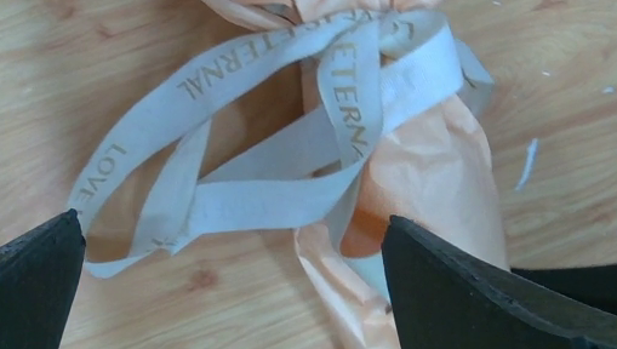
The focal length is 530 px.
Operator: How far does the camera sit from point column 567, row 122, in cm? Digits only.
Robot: 34.6
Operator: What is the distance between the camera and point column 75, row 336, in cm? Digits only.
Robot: 26.8
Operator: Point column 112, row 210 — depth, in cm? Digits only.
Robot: 26.5
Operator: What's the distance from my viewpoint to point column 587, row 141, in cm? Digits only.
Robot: 35.3
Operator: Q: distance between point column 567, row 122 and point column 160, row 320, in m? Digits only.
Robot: 0.273
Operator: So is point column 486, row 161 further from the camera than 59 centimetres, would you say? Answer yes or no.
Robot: No.
